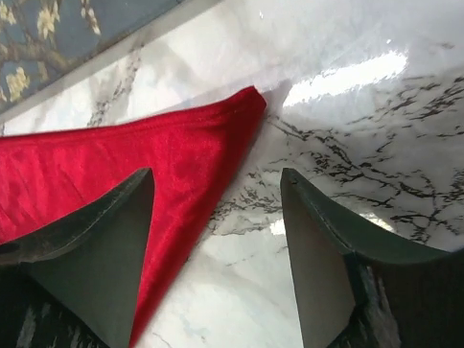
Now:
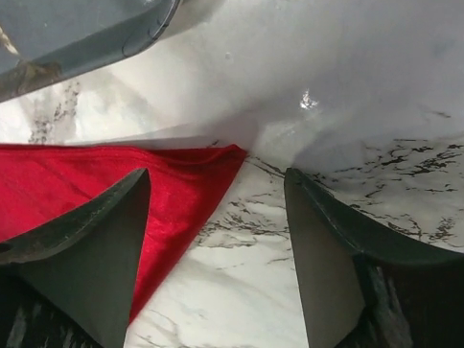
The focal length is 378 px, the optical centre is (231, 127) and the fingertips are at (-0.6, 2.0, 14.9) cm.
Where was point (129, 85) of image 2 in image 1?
[179, 55]
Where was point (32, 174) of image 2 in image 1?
[81, 159]
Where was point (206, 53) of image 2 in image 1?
[244, 15]
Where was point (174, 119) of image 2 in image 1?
[210, 83]
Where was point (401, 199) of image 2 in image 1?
[412, 151]
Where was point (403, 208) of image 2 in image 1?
[414, 162]
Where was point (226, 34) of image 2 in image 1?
out of view
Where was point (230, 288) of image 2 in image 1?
[237, 292]
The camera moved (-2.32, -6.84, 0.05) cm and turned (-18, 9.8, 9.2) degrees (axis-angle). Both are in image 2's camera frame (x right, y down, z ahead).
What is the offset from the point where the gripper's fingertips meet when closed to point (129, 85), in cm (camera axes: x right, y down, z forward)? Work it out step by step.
Same point in image 1: (179, 55)
Lens distortion: small
With the camera's turn undone = (179, 55) rotated by (18, -9.8, -9.2) degrees = (76, -70)
Shift in y = -70 - 85 = -155 px
Pixels from centre = -70 - 127 = -197 px
Depth = (focal length * move down - pixels from centre * move ahead) / shift = (378 * (-6.84) - (-197) * 0.05) / (-155) = (-2585.52 - (-9.85)) / (-155) = -2575.67 / (-155) = 16.6 cm
Right of the camera = (x - centre x) * depth / focal length = (129 - 231) * 16.6 / 378 = -4.5 cm
Down from the camera = (y - centre y) * depth / focal length = (85 - 127) * 16.6 / 378 = -1.8 cm
Offset = (right, down, depth) - fingertips = (-4.5, -1.8, 16.6) - (-0.6, 2.0, 14.9) = (-3.9, -3.8, 1.7) cm
Between the fingers? no
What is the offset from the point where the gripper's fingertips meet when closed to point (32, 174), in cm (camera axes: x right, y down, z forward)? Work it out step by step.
Same point in image 1: (81, 159)
Lens distortion: small
With the camera's turn undone = (81, 159) rotated by (18, -9.8, -9.2) degrees = (-5, 68)
Shift in y = 68 - 174 = -106 px
Pixels from centre = 68 - 127 = -59 px
Depth = (focal length * move down - pixels from centre * move ahead) / shift = (378 * (-6.84) - (-59) * 0.05) / (-106) = (-2585.52 - (-2.95)) / (-106) = -2582.57 / (-106) = 24.4 cm
Right of the camera ≈ -13.0 cm
Down from the camera ≈ 3.1 cm
Offset = (right, down, depth) - fingertips = (-13.0, 3.1, 24.4) - (-0.6, 2.0, 14.9) = (-12.4, 1.1, 9.5) cm
Between the fingers? no
